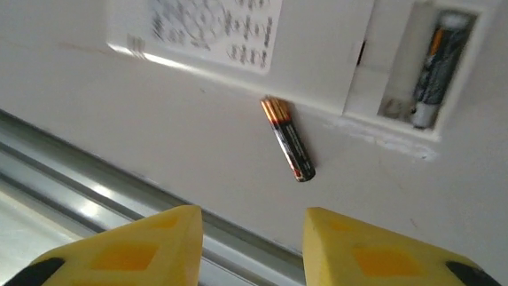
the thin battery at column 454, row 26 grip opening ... 1.1 cm
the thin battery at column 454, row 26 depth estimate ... 11.7 cm
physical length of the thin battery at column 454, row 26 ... 4.4 cm
